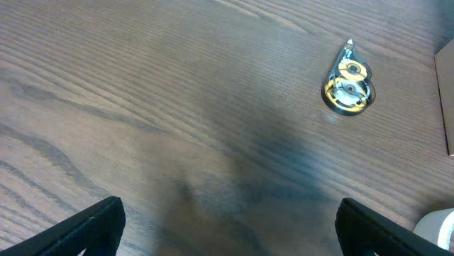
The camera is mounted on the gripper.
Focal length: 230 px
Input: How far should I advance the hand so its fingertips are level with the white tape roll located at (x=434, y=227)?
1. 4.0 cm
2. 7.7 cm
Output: 1.
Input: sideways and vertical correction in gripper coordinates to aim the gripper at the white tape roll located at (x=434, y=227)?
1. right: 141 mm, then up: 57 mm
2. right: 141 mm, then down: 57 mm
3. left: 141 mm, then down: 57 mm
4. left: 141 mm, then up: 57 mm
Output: 2.
